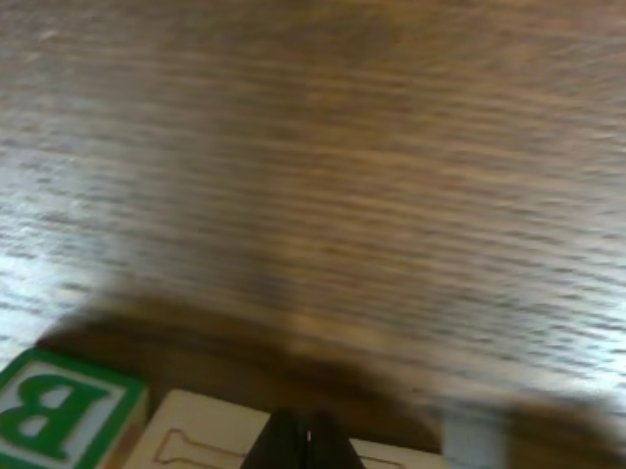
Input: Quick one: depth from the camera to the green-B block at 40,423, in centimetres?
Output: around 10.4 cm
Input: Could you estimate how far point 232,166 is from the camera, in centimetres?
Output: around 9.4 cm
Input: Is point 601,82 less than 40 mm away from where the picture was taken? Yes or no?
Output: no
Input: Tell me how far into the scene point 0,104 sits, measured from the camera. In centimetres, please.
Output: around 9.6 cm
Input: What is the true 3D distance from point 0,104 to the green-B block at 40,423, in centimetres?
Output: around 6.1 cm
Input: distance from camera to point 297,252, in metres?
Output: around 0.099 m
